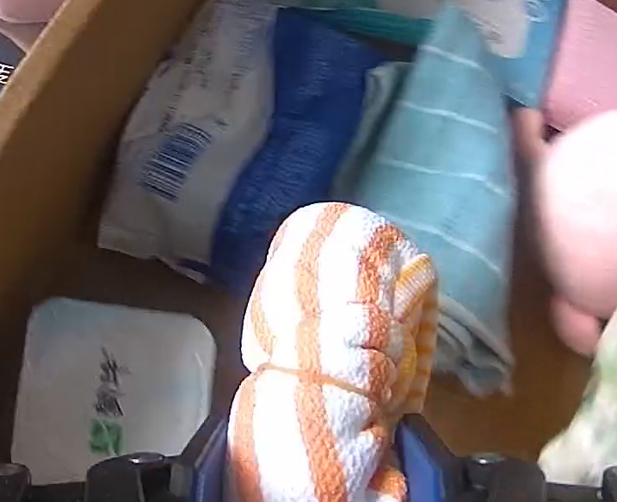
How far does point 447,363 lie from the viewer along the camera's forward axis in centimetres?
24.3

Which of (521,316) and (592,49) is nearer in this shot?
(521,316)

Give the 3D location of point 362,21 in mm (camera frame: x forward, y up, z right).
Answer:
(295, 110, 26)

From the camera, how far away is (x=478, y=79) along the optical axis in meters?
0.275

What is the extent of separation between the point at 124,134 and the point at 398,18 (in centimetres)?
14.4

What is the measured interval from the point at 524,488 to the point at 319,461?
0.043 meters

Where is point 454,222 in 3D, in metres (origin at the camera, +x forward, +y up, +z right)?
(0.263, 0.012, 0.060)

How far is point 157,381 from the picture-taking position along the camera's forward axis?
0.201 metres

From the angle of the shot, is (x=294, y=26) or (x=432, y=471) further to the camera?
(x=294, y=26)

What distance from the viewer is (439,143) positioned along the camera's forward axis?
271 mm

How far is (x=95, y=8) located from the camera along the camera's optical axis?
0.171 meters

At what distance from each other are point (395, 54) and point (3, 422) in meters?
0.234

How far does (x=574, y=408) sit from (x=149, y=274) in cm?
21.3

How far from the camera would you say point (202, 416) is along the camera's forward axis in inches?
7.88

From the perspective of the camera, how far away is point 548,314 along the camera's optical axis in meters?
0.298

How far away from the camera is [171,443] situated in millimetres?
196
